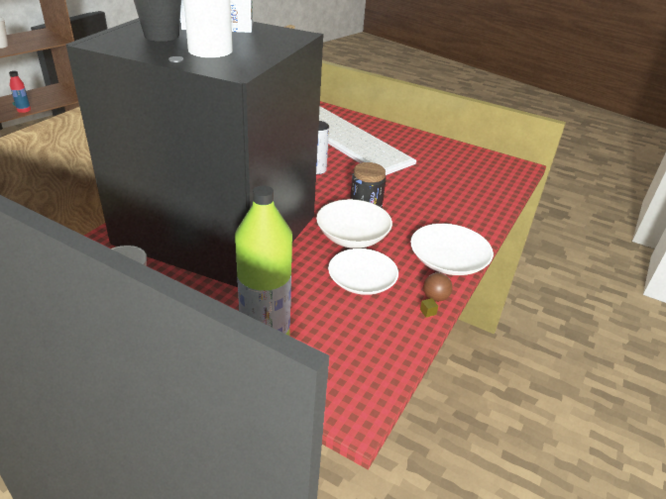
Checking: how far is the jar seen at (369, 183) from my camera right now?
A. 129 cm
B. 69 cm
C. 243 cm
A
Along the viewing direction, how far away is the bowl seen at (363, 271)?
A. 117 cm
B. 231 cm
A
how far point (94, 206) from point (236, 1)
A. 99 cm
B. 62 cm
B
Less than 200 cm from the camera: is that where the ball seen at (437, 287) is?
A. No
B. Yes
B
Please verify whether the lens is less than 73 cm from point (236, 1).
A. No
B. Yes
A
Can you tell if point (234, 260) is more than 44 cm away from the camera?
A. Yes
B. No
A
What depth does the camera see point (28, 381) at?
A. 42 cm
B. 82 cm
B
